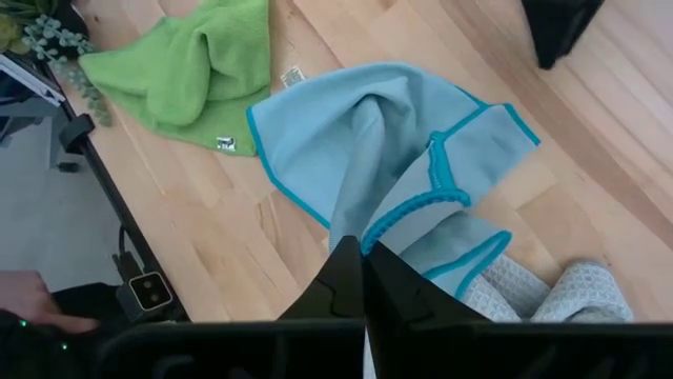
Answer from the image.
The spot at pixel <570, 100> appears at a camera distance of 315 millimeters.
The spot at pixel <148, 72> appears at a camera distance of 422 millimeters.
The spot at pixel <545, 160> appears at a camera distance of 320 millimeters.
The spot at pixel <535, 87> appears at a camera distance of 323 millimeters.
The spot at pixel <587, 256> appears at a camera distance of 308 millimeters.
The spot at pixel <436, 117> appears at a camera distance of 335 millimeters.
